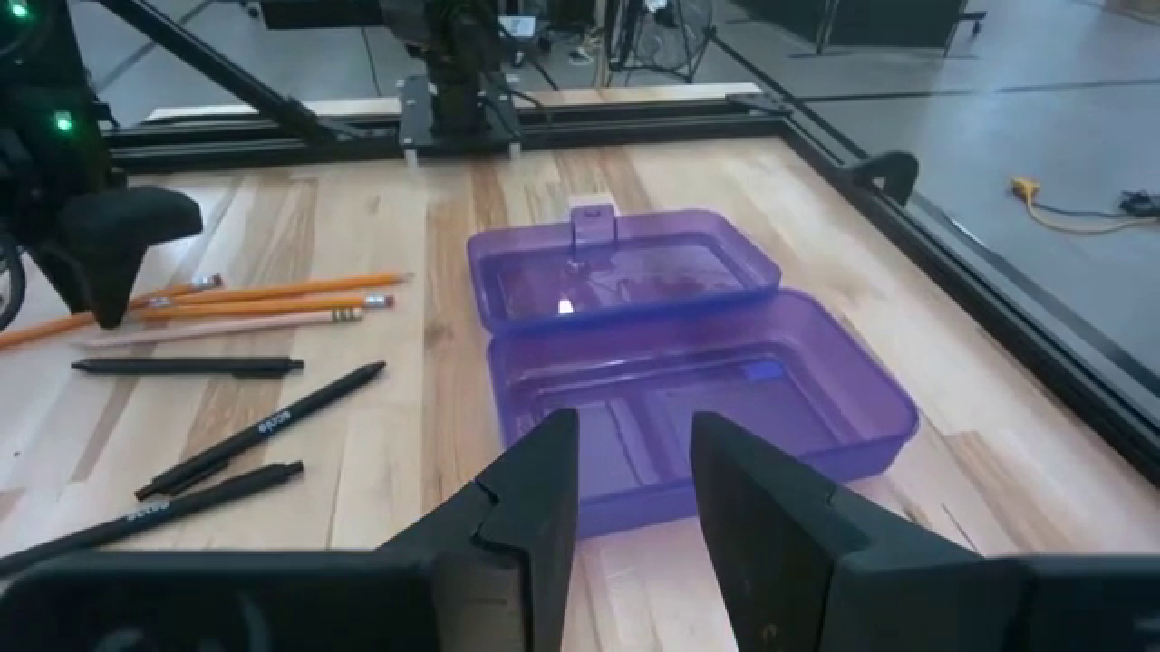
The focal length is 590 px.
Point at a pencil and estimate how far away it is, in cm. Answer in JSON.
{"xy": [345, 316], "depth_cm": 42.0}
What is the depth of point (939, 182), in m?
2.564
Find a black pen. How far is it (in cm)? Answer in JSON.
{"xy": [207, 462], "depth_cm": 31.9}
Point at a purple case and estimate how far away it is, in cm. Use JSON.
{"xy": [642, 317], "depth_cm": 38.7}
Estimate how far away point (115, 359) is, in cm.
38.0
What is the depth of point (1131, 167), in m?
2.703
